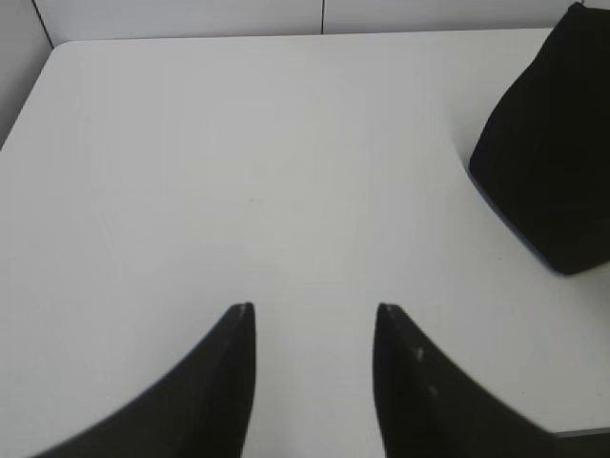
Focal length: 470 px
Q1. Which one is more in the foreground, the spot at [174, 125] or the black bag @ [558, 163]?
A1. Of the black bag @ [558, 163] and the spot at [174, 125], the one nearer the lens is the black bag @ [558, 163].

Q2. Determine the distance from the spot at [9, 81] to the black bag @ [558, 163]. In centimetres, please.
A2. Measured point to point, the spot at [9, 81] and the black bag @ [558, 163] are 59.0cm apart.

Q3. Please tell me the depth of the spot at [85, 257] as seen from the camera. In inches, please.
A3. From the lens, the spot at [85, 257] is about 15.7in away.

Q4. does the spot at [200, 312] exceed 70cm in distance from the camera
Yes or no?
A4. no

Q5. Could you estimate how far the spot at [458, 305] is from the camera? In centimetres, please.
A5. The camera is separated from the spot at [458, 305] by 37.7cm.

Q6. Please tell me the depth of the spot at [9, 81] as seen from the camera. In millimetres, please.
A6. Along the camera's viewing axis, the spot at [9, 81] is 555mm out.

